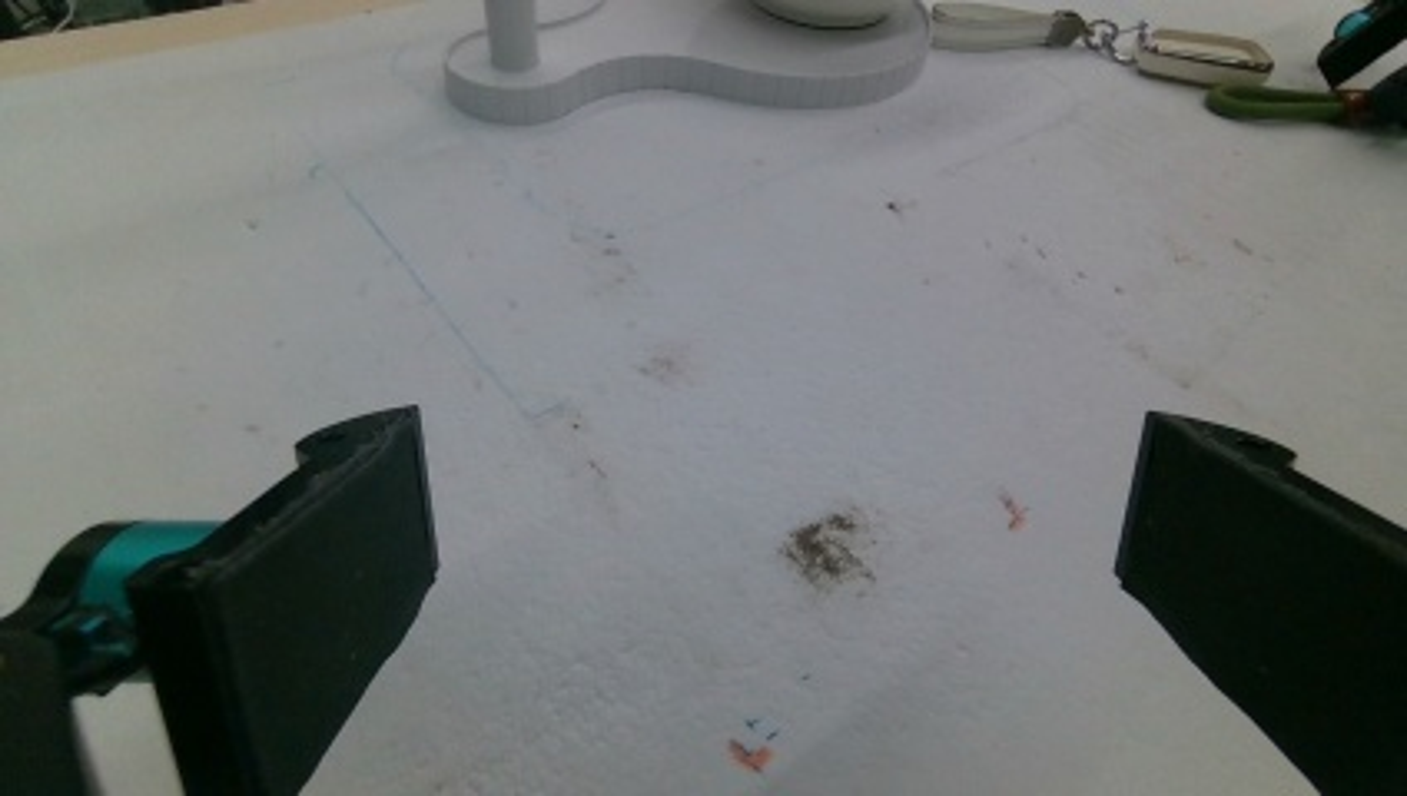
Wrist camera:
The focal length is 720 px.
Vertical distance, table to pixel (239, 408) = 0.0 centimeters.
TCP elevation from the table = 7.4 centimeters.
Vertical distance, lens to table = 16.5 centimeters.
